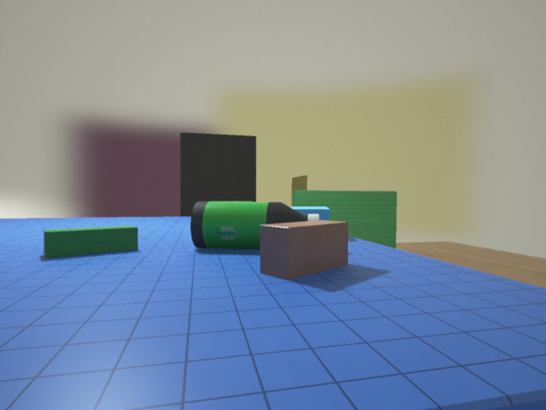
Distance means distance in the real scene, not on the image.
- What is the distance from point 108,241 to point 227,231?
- 13.9cm
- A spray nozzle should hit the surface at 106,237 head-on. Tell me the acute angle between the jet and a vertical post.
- 90°
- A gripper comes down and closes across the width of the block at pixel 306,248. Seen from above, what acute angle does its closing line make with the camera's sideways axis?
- 46°
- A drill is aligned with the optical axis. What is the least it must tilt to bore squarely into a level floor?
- 89°
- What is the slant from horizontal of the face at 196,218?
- 70°
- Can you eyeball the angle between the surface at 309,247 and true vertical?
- 0°
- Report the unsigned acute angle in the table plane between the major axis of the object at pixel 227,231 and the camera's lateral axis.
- 6°
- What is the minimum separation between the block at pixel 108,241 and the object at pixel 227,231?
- 6.8cm
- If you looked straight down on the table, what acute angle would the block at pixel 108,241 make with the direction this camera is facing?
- 52°
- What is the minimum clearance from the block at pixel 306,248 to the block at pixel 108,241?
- 19.6cm
